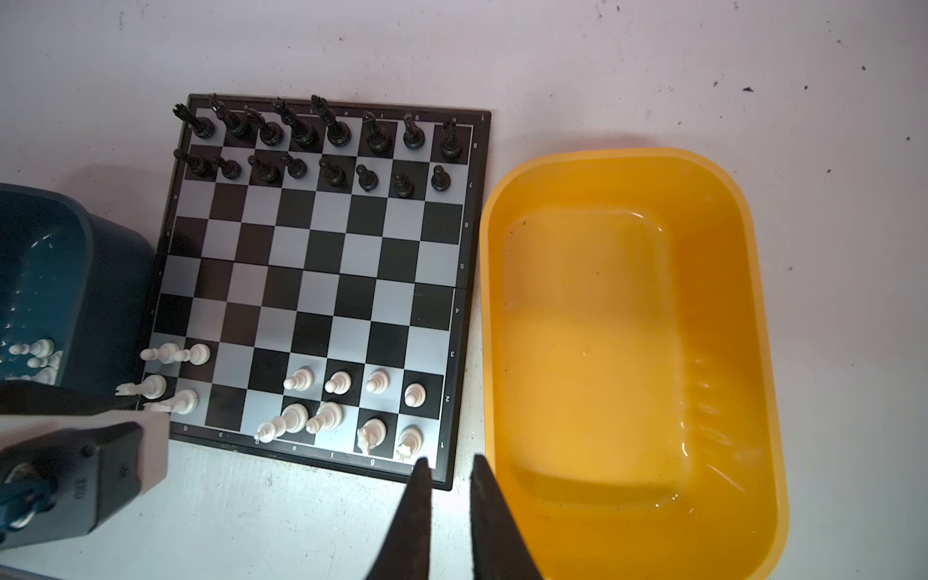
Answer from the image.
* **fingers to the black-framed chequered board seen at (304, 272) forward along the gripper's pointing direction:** 19 centimetres
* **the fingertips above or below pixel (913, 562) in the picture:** Above
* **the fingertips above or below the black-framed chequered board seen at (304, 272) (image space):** Below
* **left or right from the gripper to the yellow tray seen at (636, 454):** Right
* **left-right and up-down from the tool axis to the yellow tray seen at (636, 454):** Right by 15 centimetres / down by 13 centimetres
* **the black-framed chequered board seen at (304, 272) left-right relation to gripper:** Left
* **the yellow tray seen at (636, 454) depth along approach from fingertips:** 10 centimetres
